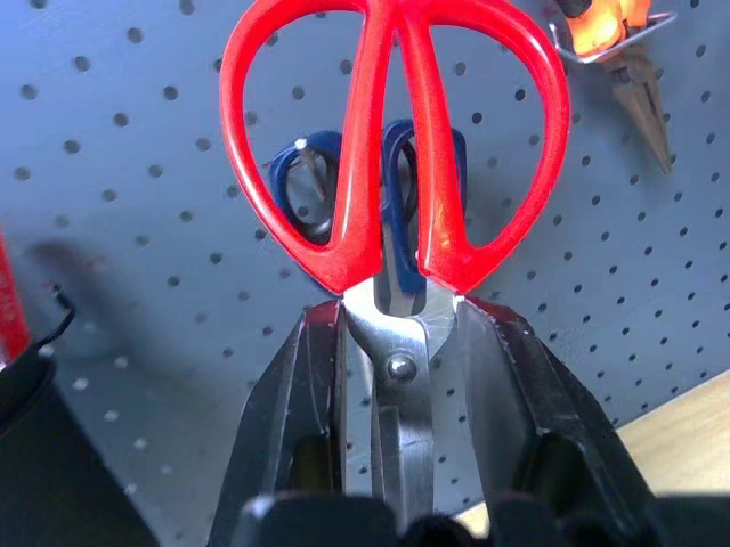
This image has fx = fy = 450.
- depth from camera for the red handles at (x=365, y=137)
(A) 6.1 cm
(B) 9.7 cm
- B
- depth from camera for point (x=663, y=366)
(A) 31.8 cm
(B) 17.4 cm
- A
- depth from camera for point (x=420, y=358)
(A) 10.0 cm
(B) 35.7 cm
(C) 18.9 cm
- A
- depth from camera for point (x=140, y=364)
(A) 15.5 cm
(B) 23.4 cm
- B
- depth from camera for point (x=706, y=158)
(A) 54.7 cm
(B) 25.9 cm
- B
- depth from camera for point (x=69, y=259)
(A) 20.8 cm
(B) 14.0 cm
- A
